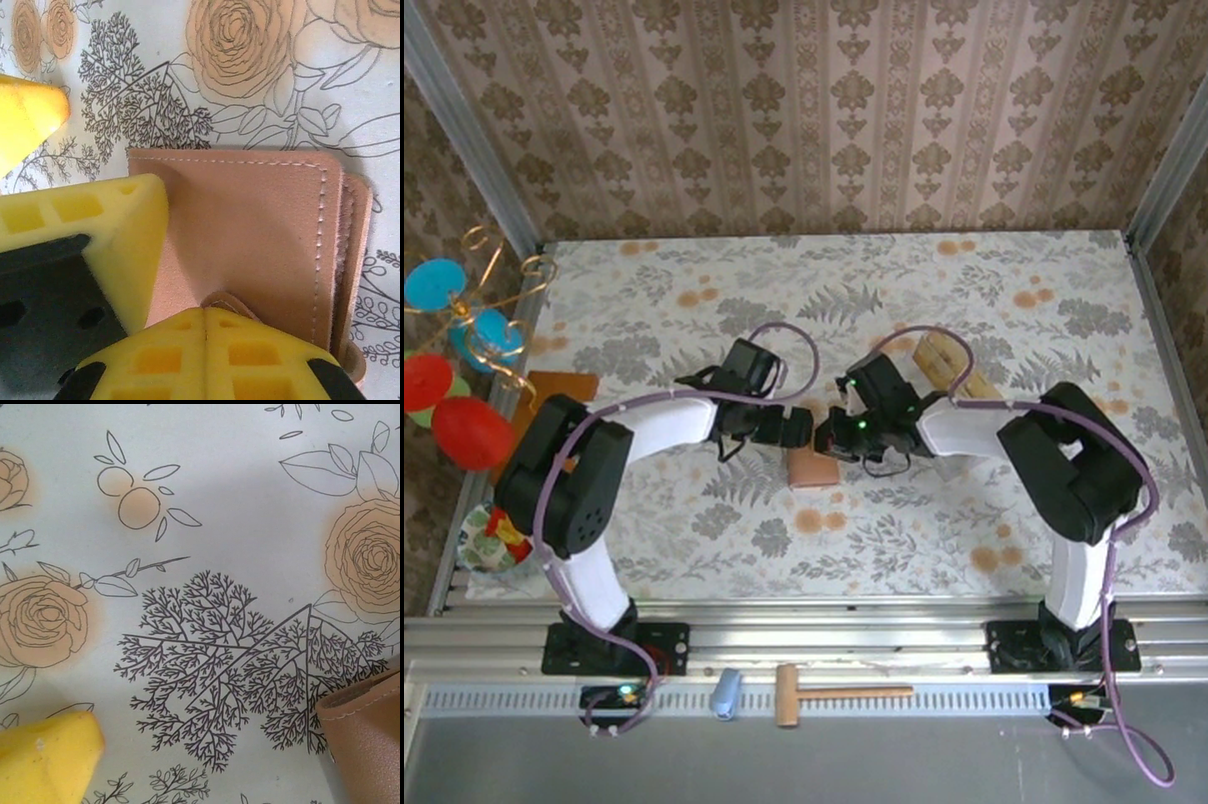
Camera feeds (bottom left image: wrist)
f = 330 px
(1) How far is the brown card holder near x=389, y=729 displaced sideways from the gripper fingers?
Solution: 39mm right
